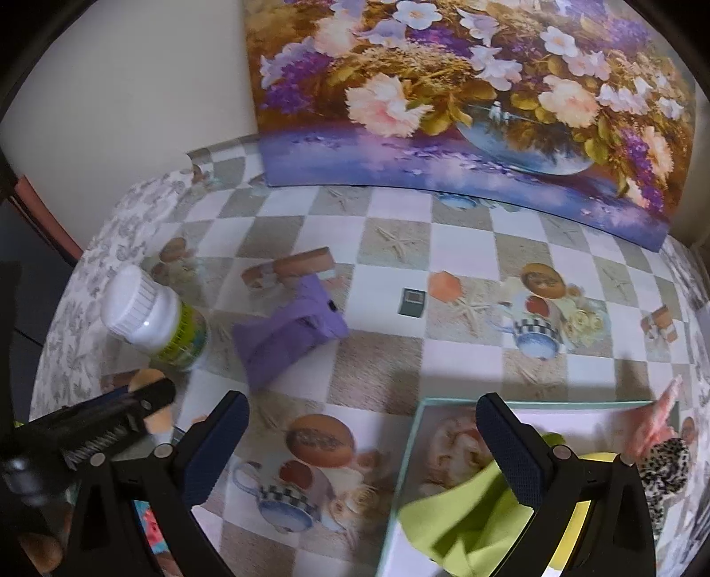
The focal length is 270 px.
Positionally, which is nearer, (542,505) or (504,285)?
(542,505)

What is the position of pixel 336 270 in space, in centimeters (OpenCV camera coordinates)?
(-2.1, -3.8, 24.4)

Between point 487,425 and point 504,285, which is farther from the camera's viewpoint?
point 504,285

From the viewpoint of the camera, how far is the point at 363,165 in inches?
10.78

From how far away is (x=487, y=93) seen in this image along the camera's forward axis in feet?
0.59

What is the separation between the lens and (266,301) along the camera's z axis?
238 mm

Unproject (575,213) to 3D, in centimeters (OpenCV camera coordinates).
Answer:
(26.4, -12.1, 23.9)

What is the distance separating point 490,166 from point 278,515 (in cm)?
37.9

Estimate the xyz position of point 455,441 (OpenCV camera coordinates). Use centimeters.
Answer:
(5.8, 7.8, 14.5)

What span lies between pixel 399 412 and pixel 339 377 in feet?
0.17

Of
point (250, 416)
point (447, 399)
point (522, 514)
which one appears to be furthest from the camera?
point (250, 416)

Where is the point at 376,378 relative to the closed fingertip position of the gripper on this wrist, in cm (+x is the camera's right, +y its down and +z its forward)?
(1.2, 1.2, 6.9)

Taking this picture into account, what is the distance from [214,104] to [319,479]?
0.52 metres

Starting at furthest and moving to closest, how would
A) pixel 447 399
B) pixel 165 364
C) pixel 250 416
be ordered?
pixel 165 364 → pixel 250 416 → pixel 447 399

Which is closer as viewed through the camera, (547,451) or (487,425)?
(547,451)

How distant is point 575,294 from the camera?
0.681ft

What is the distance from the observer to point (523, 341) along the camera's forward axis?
0.20 meters

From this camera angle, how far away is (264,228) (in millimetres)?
281

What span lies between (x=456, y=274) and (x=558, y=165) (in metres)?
0.19

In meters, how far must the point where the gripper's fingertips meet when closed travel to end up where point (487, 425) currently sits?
0.06

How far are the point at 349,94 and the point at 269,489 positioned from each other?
36.5 centimetres

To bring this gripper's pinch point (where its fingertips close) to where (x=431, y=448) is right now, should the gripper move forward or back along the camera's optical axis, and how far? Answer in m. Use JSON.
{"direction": "forward", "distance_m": 0.023}

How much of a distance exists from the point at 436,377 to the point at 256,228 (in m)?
0.24

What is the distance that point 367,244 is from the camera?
25.4 cm

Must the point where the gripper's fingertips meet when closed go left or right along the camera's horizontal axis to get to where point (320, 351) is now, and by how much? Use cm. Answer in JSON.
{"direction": "left", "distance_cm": 3.2}

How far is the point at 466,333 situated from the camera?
20.6cm

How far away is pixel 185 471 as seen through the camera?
2.21 inches
